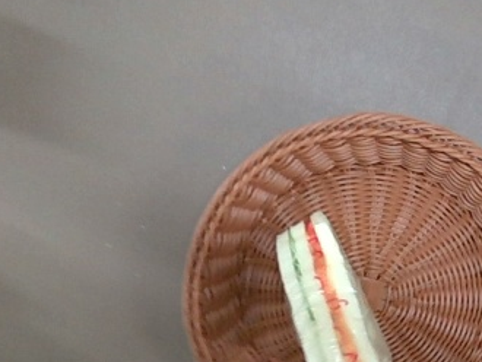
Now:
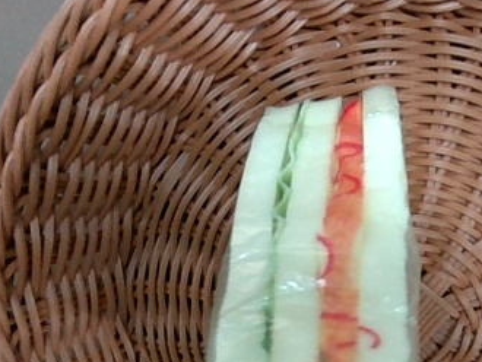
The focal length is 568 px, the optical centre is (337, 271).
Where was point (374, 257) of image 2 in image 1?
[336, 276]
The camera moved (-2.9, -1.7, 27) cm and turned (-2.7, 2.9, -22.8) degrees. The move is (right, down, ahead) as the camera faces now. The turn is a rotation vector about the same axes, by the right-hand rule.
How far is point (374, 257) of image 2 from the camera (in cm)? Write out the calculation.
Match in image 1: (336, 276)
Lens distortion: small
With the camera's turn undone = (336, 276) rotated by (2.7, -2.9, 22.8) degrees = (311, 243)
Parallax in x = 311 - 374 = -63 px
Pixels from centre = 311 - 337 = -26 px
Depth = (focal length * move right - pixels from centre * move ahead) / parallax = (568 * (-2.9) - (-26) * 27) / (-63) = (-1647.2 - (-702)) / (-63) = -945.2 / (-63) = 15.0 cm
